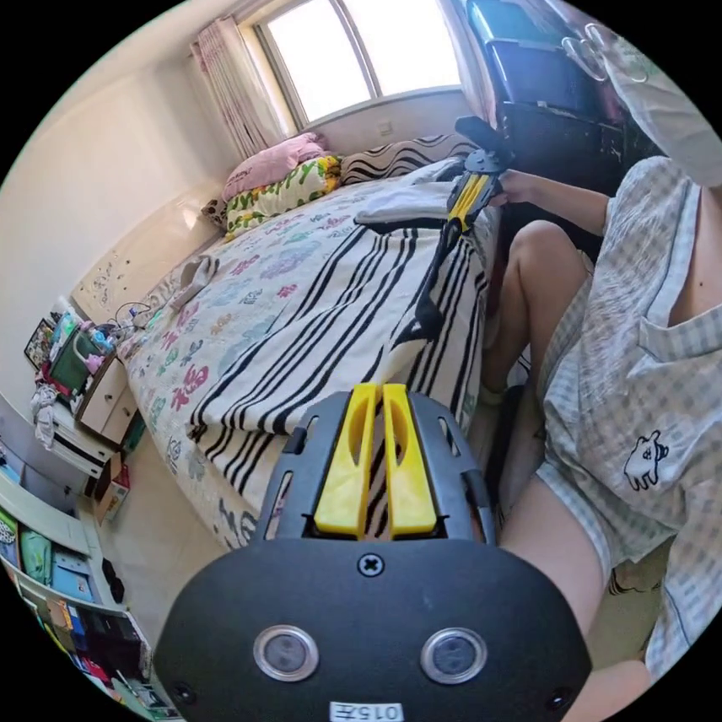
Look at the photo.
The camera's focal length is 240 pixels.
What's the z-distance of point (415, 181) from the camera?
about 560 mm

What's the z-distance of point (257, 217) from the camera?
about 1374 mm

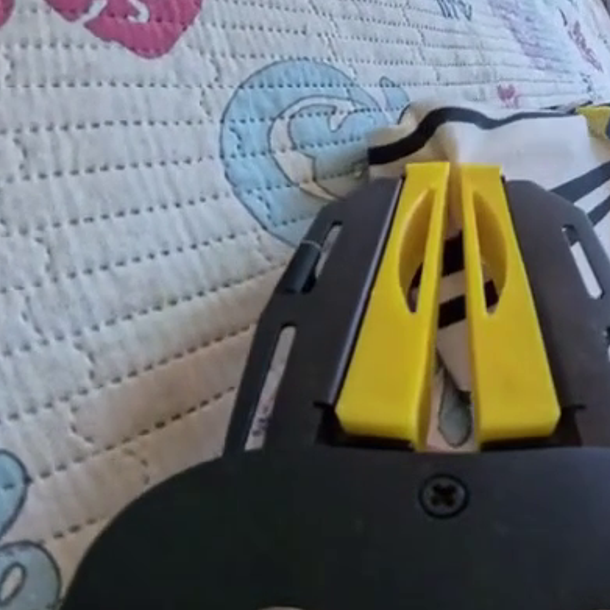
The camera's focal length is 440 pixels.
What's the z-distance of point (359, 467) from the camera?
about 61 mm

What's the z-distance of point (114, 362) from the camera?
about 112 mm

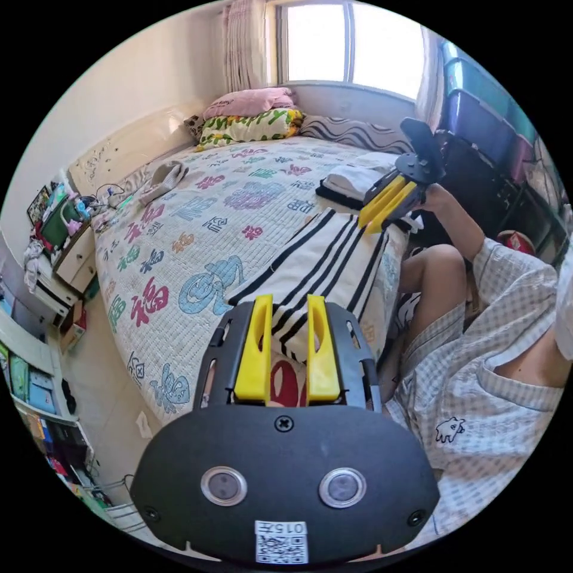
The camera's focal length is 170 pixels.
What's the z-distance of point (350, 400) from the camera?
about 56 mm

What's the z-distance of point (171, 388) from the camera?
about 203 mm

